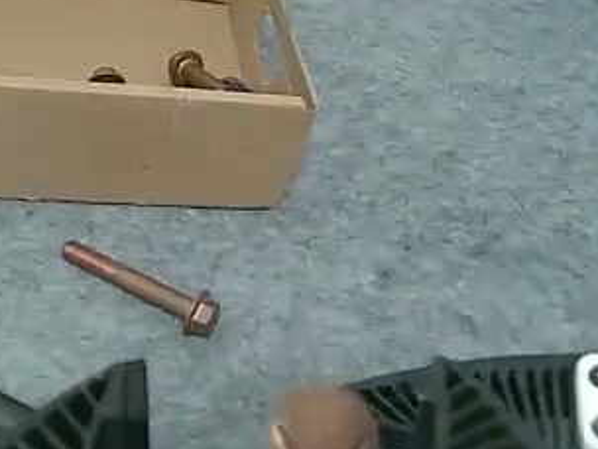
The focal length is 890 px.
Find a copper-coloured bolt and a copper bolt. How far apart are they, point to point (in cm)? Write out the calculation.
Copper-coloured bolt: pixel (321, 434), depth ≈ 15.4 cm
Copper bolt: pixel (195, 310), depth ≈ 37.0 cm
Difference in the image plane ≈ 2.4 cm
Depth difference = 37.0 − 15.4 = 21.6 cm
Distance = √(difference in the image plane² + depth difference²) = √(2.4² + 21.6²) = 21.7 cm
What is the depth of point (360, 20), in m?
0.57
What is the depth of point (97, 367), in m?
0.36
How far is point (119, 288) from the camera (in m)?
0.39
